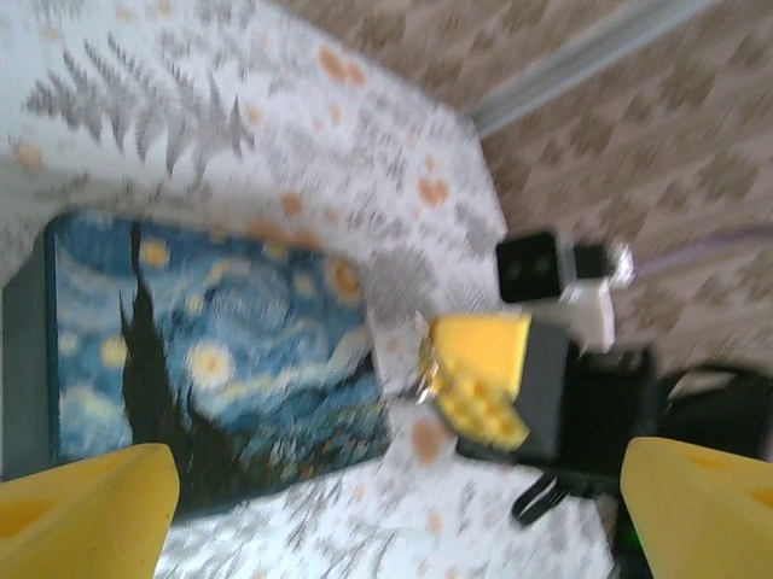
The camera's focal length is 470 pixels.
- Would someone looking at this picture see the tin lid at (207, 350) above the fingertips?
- yes
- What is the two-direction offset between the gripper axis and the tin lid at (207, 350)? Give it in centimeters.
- left: 8.4 cm, down: 4.4 cm
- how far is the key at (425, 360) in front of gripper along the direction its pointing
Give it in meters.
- 0.091 m
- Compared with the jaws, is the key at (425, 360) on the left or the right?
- right
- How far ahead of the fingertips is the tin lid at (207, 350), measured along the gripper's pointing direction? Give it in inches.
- 4.2 in
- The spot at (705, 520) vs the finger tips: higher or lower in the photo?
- lower
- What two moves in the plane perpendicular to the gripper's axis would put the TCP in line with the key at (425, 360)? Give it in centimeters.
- right: 1.2 cm, down: 3.7 cm
